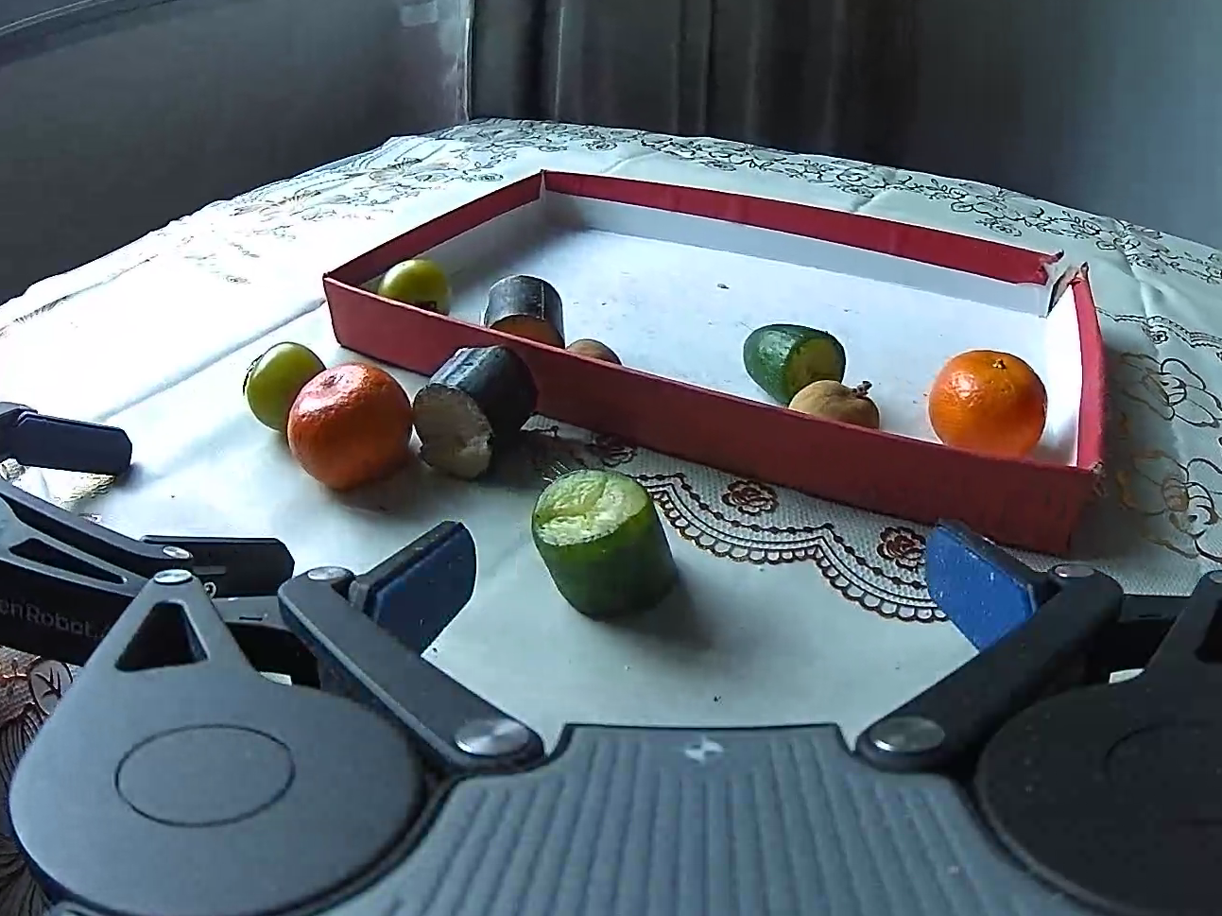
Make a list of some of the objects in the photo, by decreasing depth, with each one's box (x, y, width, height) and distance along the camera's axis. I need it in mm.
red and white box: [324, 171, 783, 385], 370 mm
small green fruit: [377, 258, 73, 56], 293 mm
dark sugarcane piece: [483, 275, 81, 73], 264 mm
green cucumber piece: [743, 324, 103, 81], 260 mm
small green fruit: [243, 342, 82, 91], 231 mm
orange fruit: [928, 350, 119, 108], 228 mm
dark sugarcane piece: [413, 346, 125, 133], 222 mm
orange fruit: [286, 363, 126, 128], 207 mm
green cucumber piece: [531, 470, 147, 148], 169 mm

